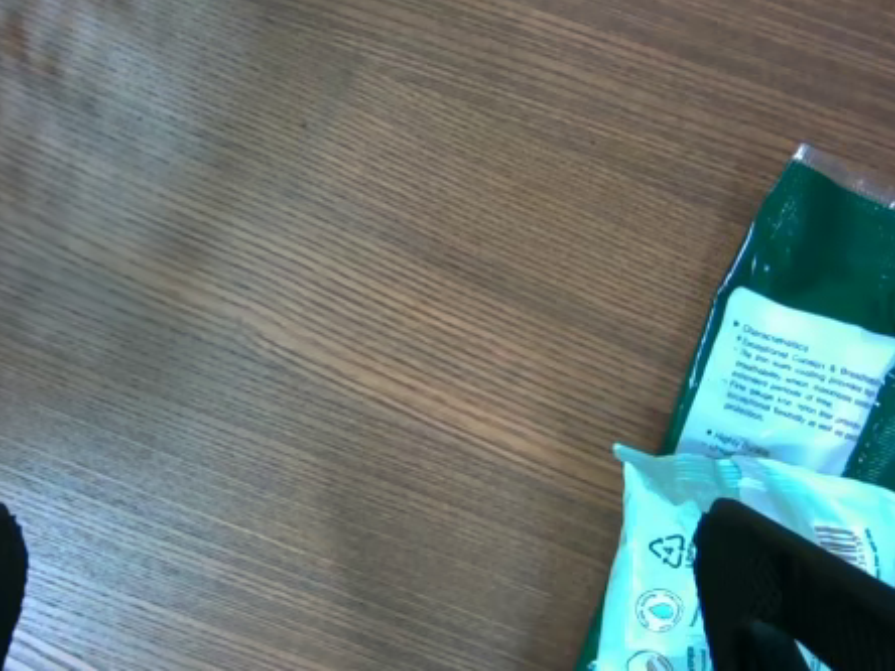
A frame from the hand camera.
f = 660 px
Prompt: In the camera image, which side of the green packet at (849, 367), right or left, is the one farther from the gripper?
A. left B. right
Response: B. right

Prompt: Measuring distance in pixels from the image's bottom edge, which of the green packet at (849, 367) or the package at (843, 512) is farther?
A. the package B. the green packet
Response: B. the green packet

Prompt: Turn this picture through a full turn: is the package then on the left or right of it?
A. right B. left
Response: A. right

Prompt: Looking at this photo's reflection in a mirror, which side of the picture is the green packet at (849, 367) on, left or right?
A. right B. left
Response: B. left

